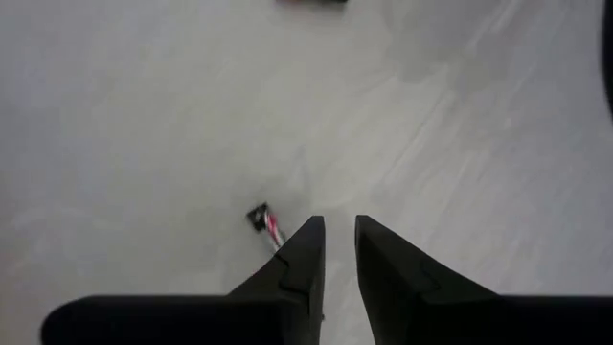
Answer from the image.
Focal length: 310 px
In this image, the depth of the surface at (313, 126) is roughly 196 mm.
Between the surface at (306, 140) and the surface at (541, 232), the distance is 179 mm.
A string stretched from the small battery located at (267, 222) to the surface at (119, 275) would measure 88 mm.
